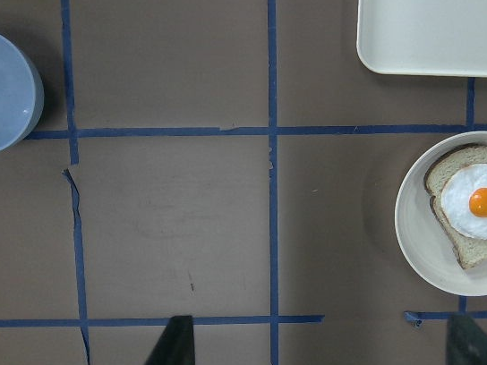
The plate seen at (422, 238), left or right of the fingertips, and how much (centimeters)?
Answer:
Roughly 15.8 cm to the right for the plate seen at (422, 238).
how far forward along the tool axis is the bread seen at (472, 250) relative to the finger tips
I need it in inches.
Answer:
It's 13.3 in.
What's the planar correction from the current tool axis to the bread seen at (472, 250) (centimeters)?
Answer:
Aligning the claw with the bread seen at (472, 250) in the gripper frame takes 21.6 cm to the right and 6.9 cm down.
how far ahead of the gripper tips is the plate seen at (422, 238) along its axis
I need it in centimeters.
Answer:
35.0 cm.
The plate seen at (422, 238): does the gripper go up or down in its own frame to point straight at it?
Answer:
For pointing at the plate seen at (422, 238), the required vertical shift in the tool frame is down.
